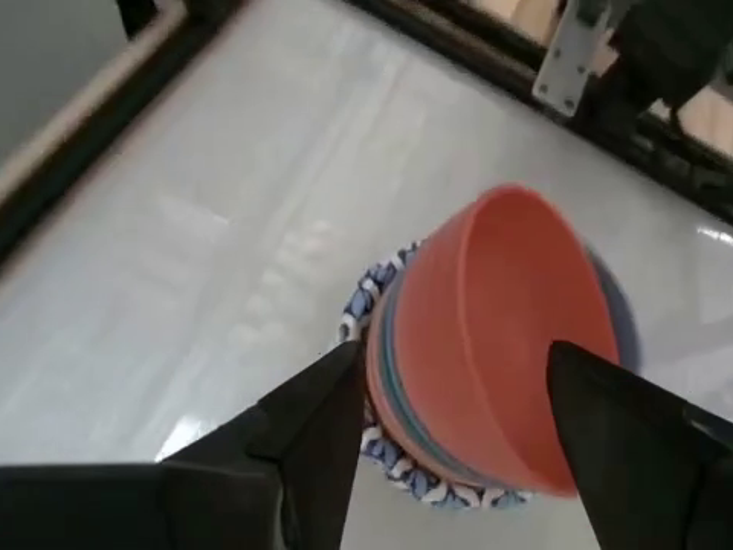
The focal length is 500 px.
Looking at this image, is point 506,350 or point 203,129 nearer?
point 506,350

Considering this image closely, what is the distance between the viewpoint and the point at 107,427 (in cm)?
31.4

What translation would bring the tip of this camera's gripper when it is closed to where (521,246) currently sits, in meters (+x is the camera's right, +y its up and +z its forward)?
(0.061, 0.035, 0.145)

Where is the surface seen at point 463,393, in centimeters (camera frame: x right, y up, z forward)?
(3.9, -4.8, 19.6)

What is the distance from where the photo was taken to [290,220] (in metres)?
0.396

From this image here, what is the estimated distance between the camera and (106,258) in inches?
13.95

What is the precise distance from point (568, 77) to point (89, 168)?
435 mm

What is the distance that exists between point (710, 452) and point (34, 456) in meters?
0.348

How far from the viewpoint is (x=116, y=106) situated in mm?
396

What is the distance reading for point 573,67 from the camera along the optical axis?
481 millimetres

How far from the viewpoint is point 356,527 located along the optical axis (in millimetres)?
320

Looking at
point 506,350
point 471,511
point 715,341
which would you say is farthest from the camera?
point 715,341

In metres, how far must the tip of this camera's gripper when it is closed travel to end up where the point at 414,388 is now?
0.124

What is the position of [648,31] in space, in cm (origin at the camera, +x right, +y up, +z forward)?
(23.8, 20.6, 39.7)

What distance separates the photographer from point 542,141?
49.1cm

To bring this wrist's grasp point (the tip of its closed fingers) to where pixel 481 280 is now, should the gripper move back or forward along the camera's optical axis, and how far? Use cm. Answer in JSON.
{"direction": "forward", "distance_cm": 14.9}

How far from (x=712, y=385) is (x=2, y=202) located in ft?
1.911

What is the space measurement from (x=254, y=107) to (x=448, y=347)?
31.3cm

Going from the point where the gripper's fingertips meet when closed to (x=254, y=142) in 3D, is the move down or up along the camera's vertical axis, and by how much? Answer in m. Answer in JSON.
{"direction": "up", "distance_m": 0.128}

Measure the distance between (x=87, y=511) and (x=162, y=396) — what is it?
315mm

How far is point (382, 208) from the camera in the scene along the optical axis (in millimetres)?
419

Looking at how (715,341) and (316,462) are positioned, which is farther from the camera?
(715,341)

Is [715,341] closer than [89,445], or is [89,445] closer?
[89,445]

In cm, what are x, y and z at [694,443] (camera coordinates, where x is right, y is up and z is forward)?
(4.1, -2.1, 5.8)

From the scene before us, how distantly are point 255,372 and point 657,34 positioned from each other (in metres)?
0.421

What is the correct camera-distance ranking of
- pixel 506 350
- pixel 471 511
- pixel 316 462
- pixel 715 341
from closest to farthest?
pixel 316 462 < pixel 506 350 < pixel 471 511 < pixel 715 341

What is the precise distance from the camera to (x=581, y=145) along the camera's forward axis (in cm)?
50.1
